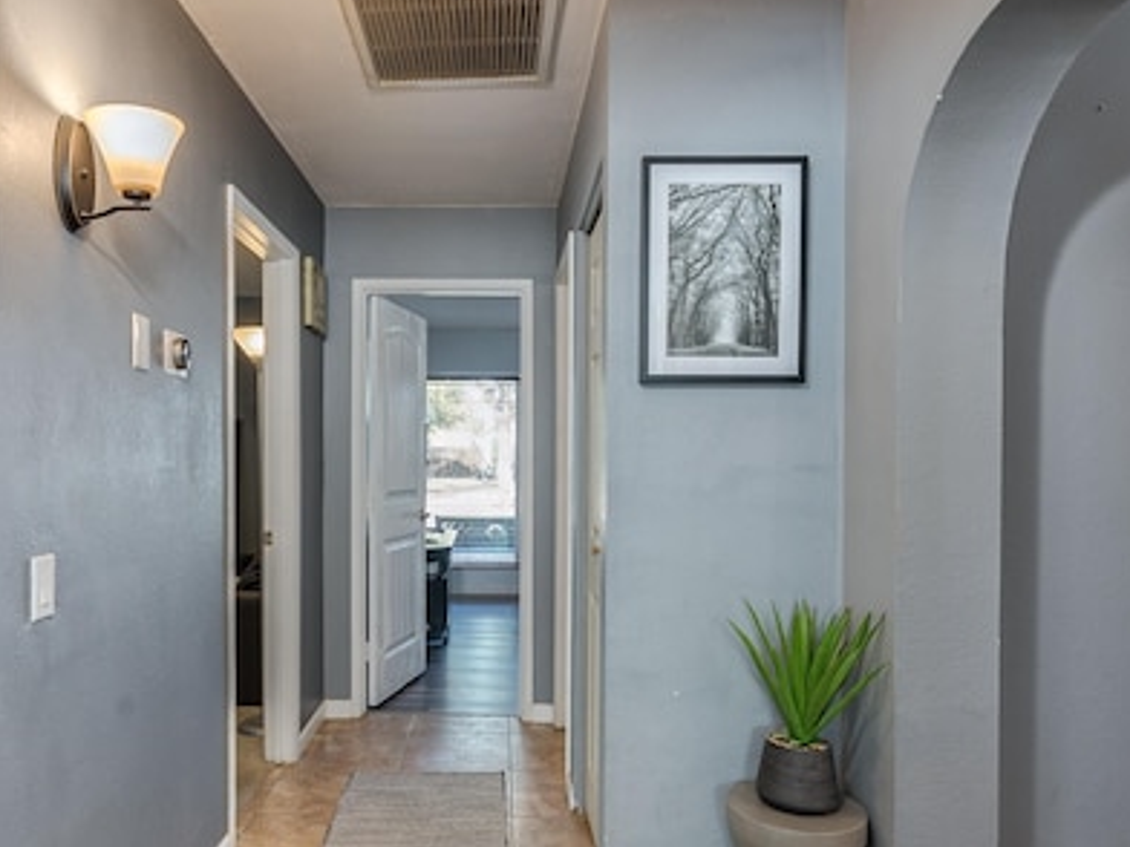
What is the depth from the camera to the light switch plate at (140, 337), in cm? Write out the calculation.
Opposite edges: (140, 313), (140, 370)
Actual span parallel to the image plane ~ 13.4 cm
Span in pixels = 370 - 313 = 57 px
Focal length ~ 830 px
Depth = focal length * actual span / span in pixels = 830 * 13.4 / 57 = 195.1 cm
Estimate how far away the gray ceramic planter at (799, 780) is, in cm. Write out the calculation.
Opposite edges: (754, 786), (842, 786)
Actual span parallel to the image plane ~ 19.5 cm
Span in pixels = 842 - 754 = 88 px
Depth = focal length * actual span / span in pixels = 830 * 19.5 / 88 = 183.9 cm
